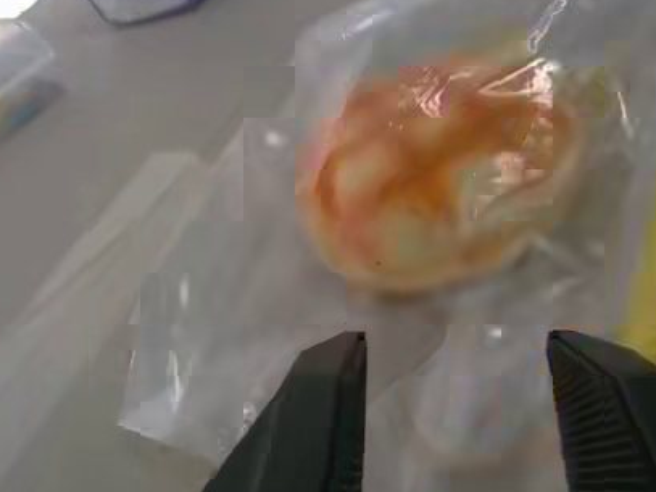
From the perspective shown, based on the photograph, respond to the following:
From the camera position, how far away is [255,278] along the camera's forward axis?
0.692ft

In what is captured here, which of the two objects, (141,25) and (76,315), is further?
(141,25)

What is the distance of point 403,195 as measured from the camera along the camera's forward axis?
191mm

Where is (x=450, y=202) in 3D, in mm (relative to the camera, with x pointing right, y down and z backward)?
(36, -13, -184)

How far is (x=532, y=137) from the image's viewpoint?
182 millimetres

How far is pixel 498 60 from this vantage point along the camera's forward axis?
206mm

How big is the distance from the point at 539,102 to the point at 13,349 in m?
0.22

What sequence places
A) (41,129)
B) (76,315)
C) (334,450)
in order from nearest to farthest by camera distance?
1. (334,450)
2. (76,315)
3. (41,129)

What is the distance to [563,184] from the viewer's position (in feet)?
0.59

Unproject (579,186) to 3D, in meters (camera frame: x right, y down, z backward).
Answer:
(0.073, -0.018, -0.180)

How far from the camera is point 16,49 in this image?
43.2cm

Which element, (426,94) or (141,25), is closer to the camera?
(426,94)

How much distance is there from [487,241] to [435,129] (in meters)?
0.04

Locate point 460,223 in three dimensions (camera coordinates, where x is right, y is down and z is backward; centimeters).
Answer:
(3.8, -0.6, -18.1)

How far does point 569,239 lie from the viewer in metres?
0.18

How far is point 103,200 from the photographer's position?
324mm

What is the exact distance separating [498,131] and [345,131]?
2.06 inches

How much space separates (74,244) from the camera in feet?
1.00

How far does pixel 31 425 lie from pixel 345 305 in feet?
0.39

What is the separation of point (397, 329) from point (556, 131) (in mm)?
76

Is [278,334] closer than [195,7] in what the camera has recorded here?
Yes

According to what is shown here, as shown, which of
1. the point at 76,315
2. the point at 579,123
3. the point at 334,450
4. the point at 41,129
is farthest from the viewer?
the point at 41,129

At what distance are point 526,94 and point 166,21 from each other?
1.195 ft
